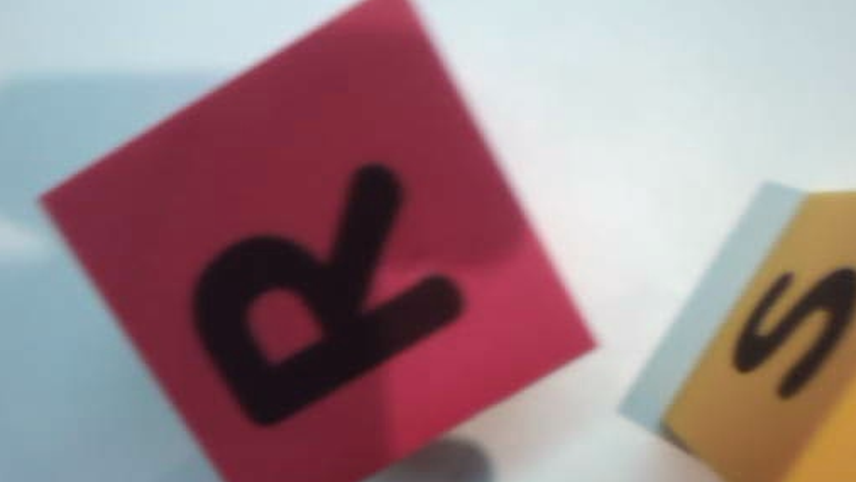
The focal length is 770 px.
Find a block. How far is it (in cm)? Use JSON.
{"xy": [315, 254], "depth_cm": 9.4}
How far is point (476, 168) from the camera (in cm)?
9.3
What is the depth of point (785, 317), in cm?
12.4
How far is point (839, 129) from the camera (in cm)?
14.2
